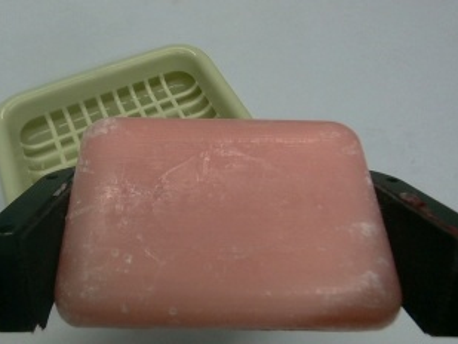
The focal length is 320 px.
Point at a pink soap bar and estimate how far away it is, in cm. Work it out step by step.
Location: (226, 236)
Opposite edges: (66, 221), (382, 226)
Size in pixels = sqrt((382 - 66)^2 + (226 - 221)^2) = 316 px
True size ≈ 7.1 cm
Distance = focal length * true size / size in pixels = 320 * 7.1 / 316 = 7.2 cm
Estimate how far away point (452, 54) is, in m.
0.238
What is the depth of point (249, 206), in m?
0.072
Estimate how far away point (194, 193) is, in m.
0.073
